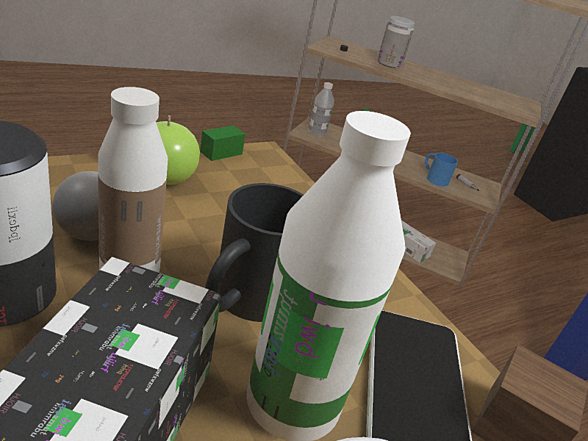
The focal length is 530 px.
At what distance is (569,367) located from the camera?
1.460 m

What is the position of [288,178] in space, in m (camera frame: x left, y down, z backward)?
(0.006, -0.046, -0.591)

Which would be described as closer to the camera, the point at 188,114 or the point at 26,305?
the point at 26,305

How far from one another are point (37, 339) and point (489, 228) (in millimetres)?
1658

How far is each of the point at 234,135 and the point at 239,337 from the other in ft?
0.913

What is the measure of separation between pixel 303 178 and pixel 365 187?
1.175 ft

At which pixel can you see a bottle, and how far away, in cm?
[330, 284], 25.3 cm

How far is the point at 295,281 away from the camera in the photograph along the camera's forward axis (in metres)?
0.264

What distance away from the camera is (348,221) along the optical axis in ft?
0.801

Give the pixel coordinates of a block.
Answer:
(222, 142)

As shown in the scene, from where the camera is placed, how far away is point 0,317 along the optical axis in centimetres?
34.1

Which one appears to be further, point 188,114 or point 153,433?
point 188,114

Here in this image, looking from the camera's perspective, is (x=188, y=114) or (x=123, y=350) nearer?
(x=123, y=350)

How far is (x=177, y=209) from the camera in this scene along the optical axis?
19.69 inches

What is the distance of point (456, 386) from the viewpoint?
37.5 cm

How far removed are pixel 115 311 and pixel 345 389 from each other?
0.138 m

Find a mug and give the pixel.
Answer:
(251, 246)

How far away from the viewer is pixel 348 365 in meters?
0.292

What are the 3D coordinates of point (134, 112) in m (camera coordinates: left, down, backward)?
(0.100, -0.068, -0.333)

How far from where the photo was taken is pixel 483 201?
173.8 centimetres
